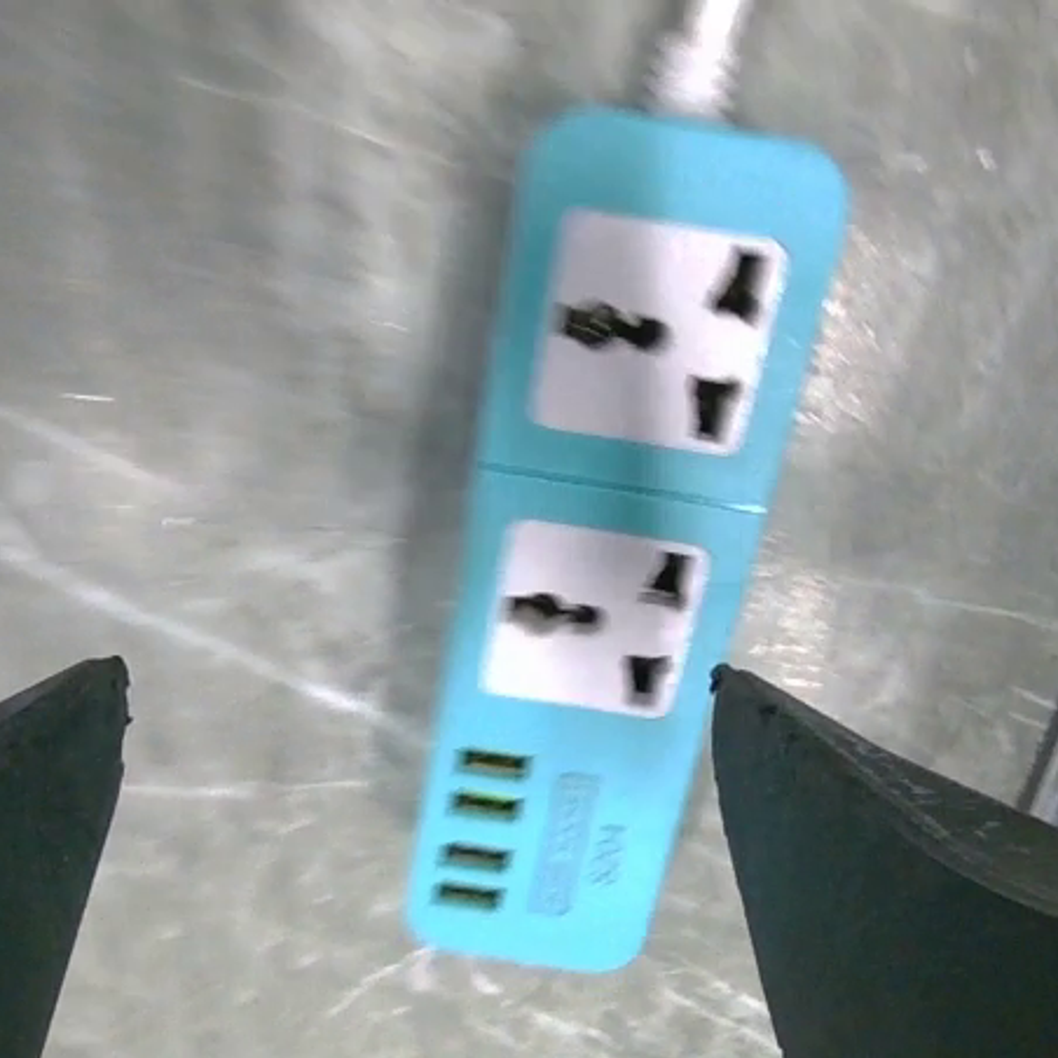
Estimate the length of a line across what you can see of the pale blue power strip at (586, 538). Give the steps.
Actual size: about 4.8 cm
Edges: (469, 519), (751, 565)
Apparent size = sqrt((751 - 469)^2 + (565 - 519)^2) = 286 px
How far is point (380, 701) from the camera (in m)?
0.220
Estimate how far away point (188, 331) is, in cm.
19.2
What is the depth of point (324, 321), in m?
0.190
